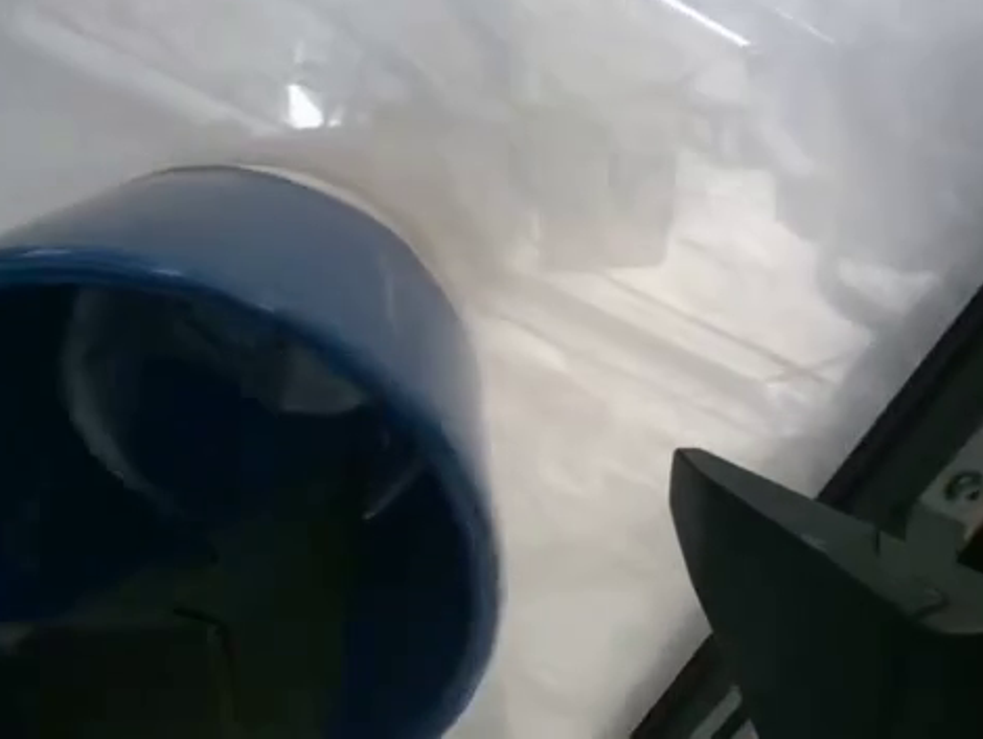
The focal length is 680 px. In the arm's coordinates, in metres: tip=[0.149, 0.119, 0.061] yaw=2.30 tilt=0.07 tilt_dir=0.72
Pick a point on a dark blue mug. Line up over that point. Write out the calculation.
Dark blue mug: pixel (164, 446)
Going straight down, the gripper lands at: (515, 319)
Gap right in the picture ≈ -0.089 m
Gap up in the picture ≈ -0.030 m
Picture right, in the arm's axes = (cos(yaw), sin(yaw)) = (cos(2.30), sin(2.30)) = (-0.666, 0.746)
Picture up, in the arm's axes = (-sin(yaw), cos(yaw)) = (-0.746, -0.666)
Move = gap right × picture right + gap up × picture up = -0.089 × (-0.666, 0.746) + (-0.030) × (-0.746, -0.666) = (0.082, -0.046) m
Goal = tip + move = (0.149, 0.119) + (0.082, -0.046) = (0.231, 0.073) m
Length of the move = √(0.082² + (-0.046)²) = 0.094 m
Lined up before the move (within 0.02 m)? 0.094 ≥ 0.02, so no
